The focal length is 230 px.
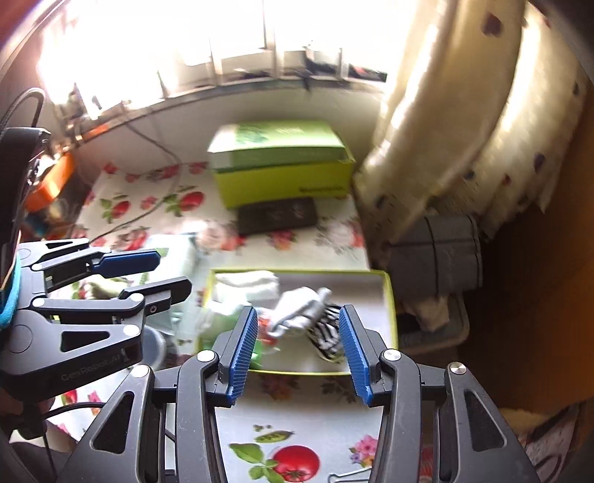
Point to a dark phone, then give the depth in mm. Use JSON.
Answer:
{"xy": [277, 216], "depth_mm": 452}

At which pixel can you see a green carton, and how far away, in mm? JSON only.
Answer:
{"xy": [282, 164], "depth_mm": 403}

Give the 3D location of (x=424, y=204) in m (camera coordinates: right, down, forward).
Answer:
(0.262, -0.100, 0.410)

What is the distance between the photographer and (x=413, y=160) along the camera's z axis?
0.38m

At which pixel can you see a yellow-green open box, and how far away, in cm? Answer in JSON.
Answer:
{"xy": [391, 297], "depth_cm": 32.1}

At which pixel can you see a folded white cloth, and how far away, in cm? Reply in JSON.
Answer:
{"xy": [247, 286], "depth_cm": 34.7}

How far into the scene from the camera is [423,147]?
350mm

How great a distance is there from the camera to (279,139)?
0.39 metres

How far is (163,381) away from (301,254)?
1.179 ft

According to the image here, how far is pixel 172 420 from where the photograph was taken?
24.7cm

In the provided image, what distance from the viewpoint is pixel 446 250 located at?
56.6 centimetres

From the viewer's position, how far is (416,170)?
392 millimetres

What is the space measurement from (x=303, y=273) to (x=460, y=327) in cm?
66.8

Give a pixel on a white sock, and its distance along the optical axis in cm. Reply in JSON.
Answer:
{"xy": [297, 303], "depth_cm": 30.0}

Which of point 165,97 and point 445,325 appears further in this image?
point 445,325

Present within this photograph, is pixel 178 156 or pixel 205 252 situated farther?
pixel 178 156

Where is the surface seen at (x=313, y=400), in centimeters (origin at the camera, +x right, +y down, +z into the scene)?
(2.4, 21.1, 27.7)

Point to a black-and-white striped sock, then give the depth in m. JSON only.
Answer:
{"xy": [329, 336], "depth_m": 0.299}

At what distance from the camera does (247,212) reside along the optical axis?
46.2cm

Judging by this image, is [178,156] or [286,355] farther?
[178,156]

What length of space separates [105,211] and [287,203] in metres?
0.55

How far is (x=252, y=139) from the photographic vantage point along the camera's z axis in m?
0.39

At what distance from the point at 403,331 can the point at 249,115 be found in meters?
0.74
